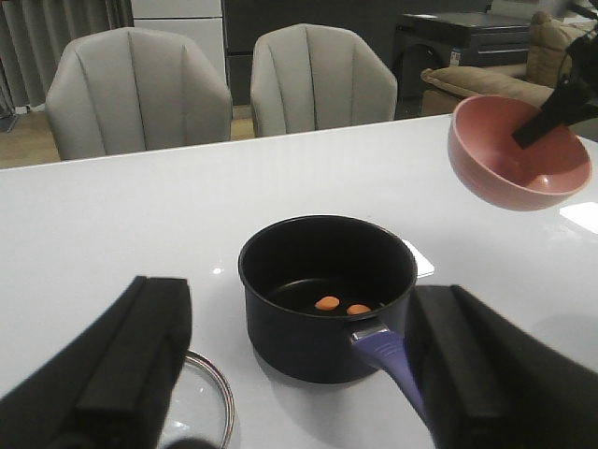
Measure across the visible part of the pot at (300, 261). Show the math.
Real span ≈ 17.3 cm
Edges: (325, 215), (332, 383)
Span in the image = √((332 - 325)² + (383 - 215)²) = 168 px
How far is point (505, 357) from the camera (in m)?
0.083
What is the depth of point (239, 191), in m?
0.762
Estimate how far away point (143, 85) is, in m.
1.328
